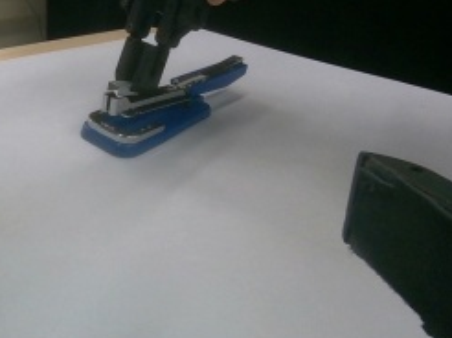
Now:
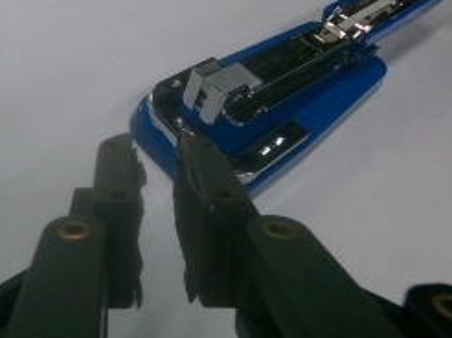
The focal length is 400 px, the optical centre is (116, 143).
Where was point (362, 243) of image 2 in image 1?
[195, 164]
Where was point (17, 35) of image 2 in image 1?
[20, 105]
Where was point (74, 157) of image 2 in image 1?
[56, 143]
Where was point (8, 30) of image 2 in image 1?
[15, 104]
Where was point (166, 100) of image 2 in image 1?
[97, 116]
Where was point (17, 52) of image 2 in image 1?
[21, 111]
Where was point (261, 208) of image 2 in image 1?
[147, 156]
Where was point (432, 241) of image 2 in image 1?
[229, 163]
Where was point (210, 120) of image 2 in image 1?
[114, 113]
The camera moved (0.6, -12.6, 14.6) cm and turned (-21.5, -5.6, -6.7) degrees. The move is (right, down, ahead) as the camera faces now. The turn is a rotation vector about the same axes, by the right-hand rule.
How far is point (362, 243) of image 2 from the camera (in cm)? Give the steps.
Match in image 1: (195, 164)
Lens distortion: small
With the camera's turn undone = (195, 164) rotated by (21.5, 5.6, 6.7) degrees = (248, 21)
Parallax in y = 21 − 243 = -222 px
Pixels from centre = 21 − 143 = -122 px
Depth = (focal length × move down − pixels from centre × move ahead) ÷ parallax = (400 × (-12.6) − (-122) × 14.6) ÷ (-222) = (-5040 − (-1781.2)) ÷ (-222) = -3258.8 ÷ (-222) = 14.7 cm
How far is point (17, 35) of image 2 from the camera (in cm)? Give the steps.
Match in image 1: (20, 105)
Lens distortion: small
With the camera's turn undone = (20, 105) rotated by (21.5, 5.6, 6.7) degrees = (67, -68)
Parallax in y = -68 − 35 = -103 px
Pixels from centre = -68 − 143 = -211 px
Depth = (focal length × move down − pixels from centre × move ahead) ÷ parallax = (400 × (-12.6) − (-211) × 14.6) ÷ (-103) = (-5040 − (-3080.6)) ÷ (-103) = -1959.4 ÷ (-103) = 19.0 cm
